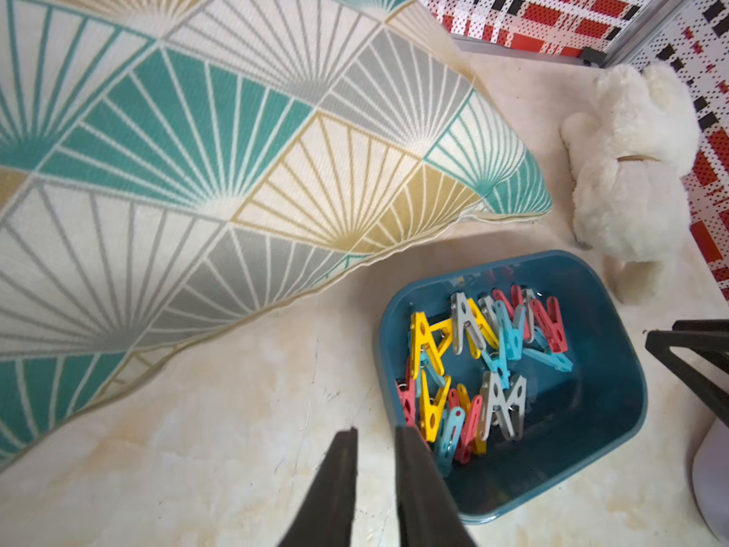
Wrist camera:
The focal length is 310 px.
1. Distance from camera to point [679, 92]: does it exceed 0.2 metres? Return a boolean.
True
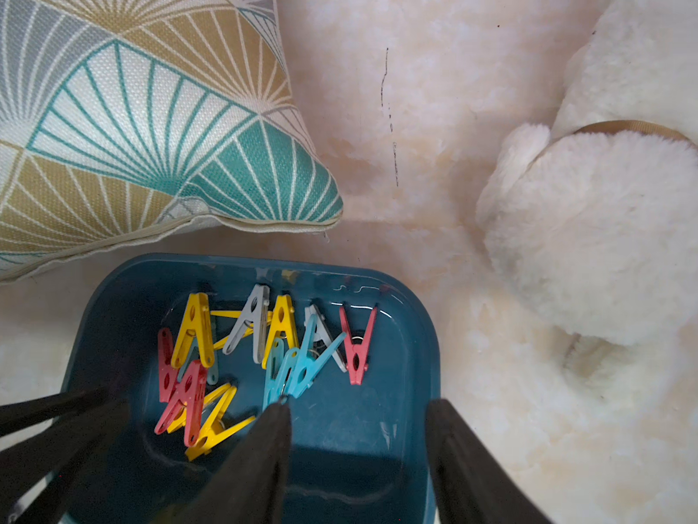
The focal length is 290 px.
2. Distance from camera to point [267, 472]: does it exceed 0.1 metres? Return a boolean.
False
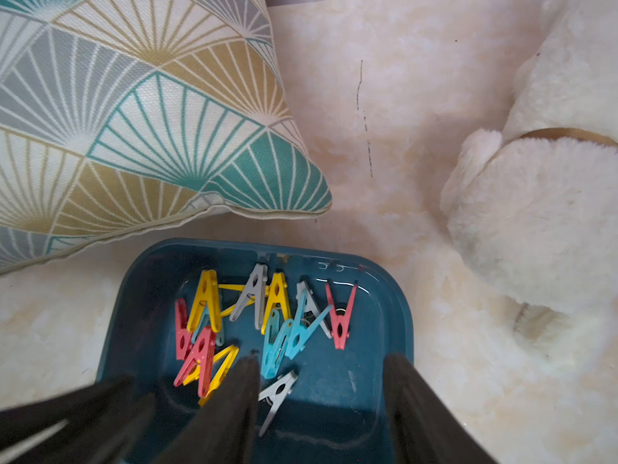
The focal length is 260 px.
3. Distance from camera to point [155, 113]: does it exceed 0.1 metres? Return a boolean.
True
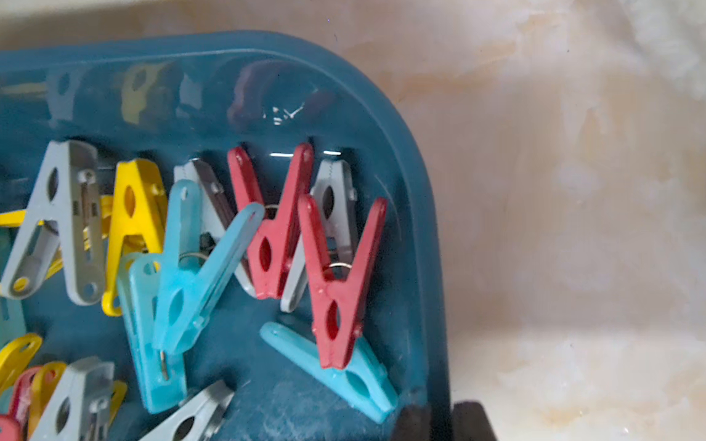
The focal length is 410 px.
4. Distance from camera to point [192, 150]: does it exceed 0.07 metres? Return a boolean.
True
